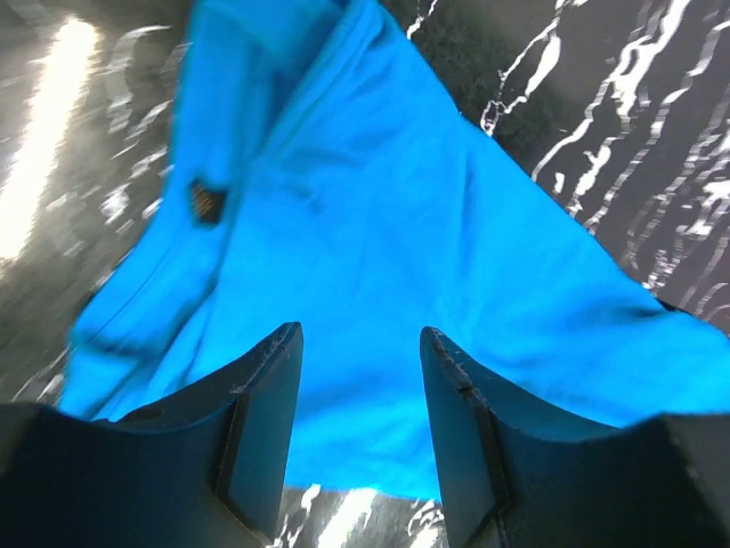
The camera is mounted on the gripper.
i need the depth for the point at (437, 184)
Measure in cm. 20.4 centimetres
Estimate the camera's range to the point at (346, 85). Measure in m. 0.174 metres
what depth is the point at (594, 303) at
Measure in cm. 29.1 centimetres
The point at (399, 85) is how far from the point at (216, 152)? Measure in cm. 7.8 centimetres
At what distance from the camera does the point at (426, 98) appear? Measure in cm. 18.1 centimetres
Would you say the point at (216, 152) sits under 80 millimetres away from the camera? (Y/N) N
